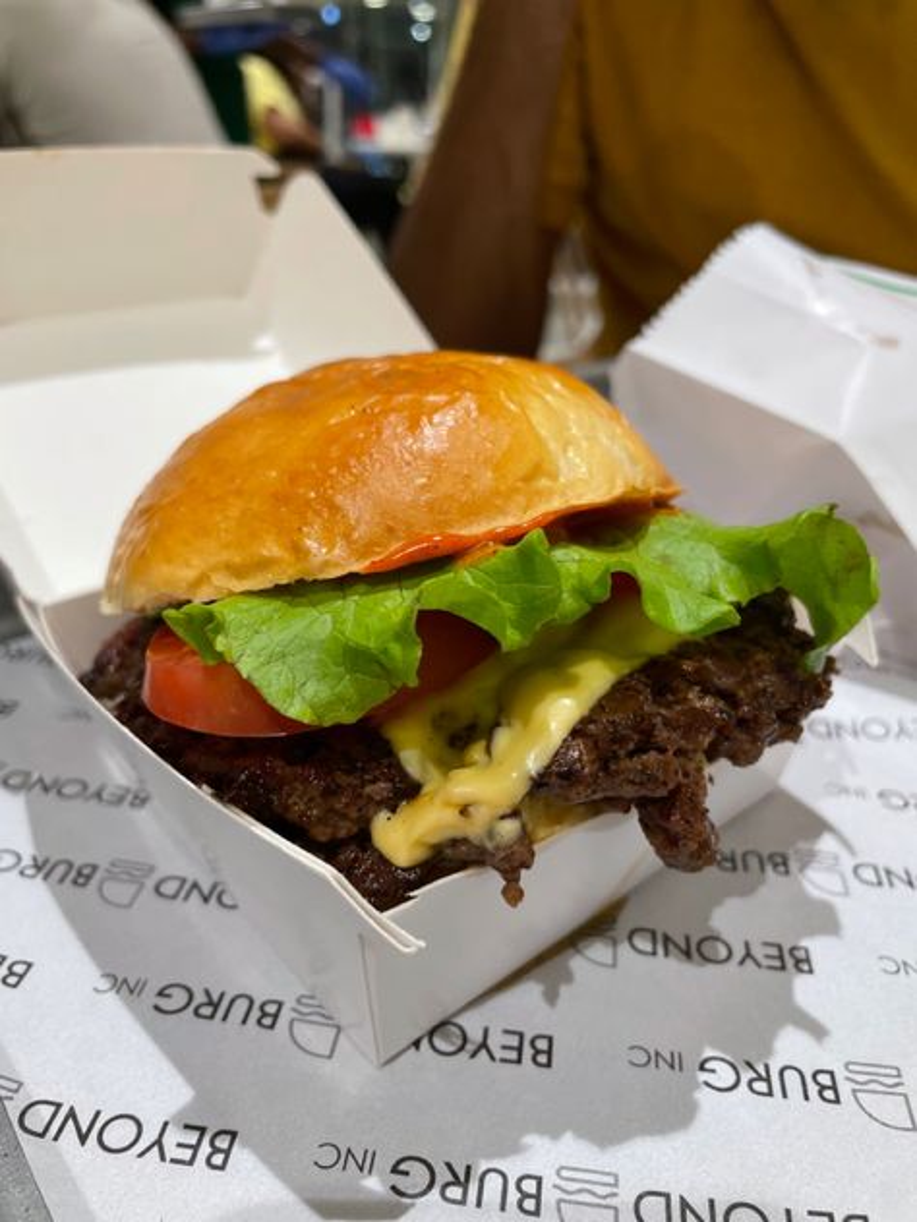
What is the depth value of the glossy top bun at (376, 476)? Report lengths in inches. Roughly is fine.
Around 9 in.
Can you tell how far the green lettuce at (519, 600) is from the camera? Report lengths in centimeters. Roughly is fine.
The camera is 20 cm from the green lettuce at (519, 600).
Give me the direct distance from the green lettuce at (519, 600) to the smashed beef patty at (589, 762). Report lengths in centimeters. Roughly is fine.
That's roughly 3 cm.
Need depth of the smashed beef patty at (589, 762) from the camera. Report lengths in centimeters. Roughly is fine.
I'd say 21 cm.
